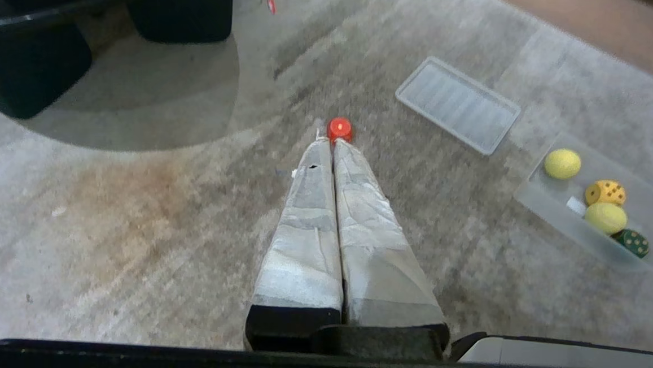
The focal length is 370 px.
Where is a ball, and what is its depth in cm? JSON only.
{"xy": [562, 162], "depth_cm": 78.2}
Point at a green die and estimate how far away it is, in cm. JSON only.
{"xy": [627, 237], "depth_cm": 70.9}
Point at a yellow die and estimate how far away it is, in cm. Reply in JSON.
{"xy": [605, 191], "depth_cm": 75.6}
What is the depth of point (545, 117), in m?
0.906
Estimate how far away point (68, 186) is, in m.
0.780
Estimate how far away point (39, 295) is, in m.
0.675
